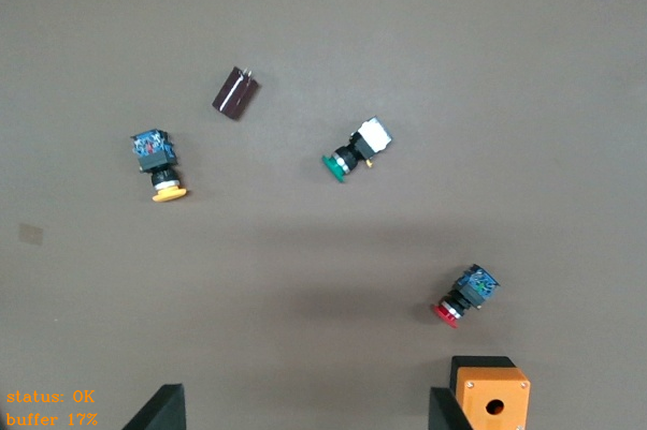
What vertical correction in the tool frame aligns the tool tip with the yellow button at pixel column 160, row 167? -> Up: 11.2 cm
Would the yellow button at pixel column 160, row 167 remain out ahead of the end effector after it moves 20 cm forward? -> Yes
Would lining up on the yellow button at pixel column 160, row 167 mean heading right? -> No
